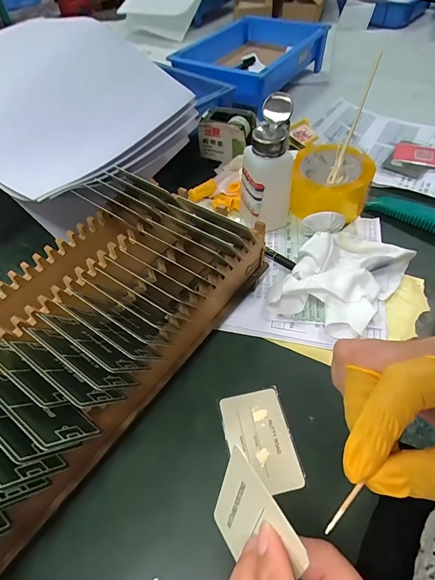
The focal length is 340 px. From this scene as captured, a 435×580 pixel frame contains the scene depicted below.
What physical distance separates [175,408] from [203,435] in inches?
1.39

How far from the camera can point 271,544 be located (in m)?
0.145

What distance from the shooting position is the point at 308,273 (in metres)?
0.394

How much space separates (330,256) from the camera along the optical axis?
42.1 cm

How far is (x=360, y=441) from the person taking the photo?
0.489ft

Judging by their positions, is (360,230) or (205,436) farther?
(360,230)

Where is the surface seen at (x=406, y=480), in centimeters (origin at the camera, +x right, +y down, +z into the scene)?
(7.9, 8.0, 14.4)

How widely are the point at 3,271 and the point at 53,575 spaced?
335 millimetres

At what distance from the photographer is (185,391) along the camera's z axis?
325mm

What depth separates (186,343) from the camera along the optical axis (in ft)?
1.099

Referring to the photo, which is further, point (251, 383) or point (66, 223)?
point (66, 223)

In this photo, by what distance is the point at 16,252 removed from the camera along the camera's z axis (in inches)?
17.99

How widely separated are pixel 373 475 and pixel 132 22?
46.25 inches

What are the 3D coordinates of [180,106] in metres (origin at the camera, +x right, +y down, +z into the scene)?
(-0.048, -0.236, 0.444)

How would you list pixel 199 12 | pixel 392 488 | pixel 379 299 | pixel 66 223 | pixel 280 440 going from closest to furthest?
1. pixel 392 488
2. pixel 280 440
3. pixel 379 299
4. pixel 66 223
5. pixel 199 12

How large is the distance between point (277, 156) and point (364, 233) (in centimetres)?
16.5

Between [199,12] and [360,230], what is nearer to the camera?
[360,230]

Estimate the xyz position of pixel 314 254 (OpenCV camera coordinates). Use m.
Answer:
(0.113, -0.041, 0.402)

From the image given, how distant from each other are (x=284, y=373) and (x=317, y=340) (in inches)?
2.02

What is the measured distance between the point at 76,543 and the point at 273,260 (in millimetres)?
335

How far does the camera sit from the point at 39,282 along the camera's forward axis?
0.343m

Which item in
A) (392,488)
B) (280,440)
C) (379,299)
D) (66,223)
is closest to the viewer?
(392,488)

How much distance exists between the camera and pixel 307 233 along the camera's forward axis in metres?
0.442
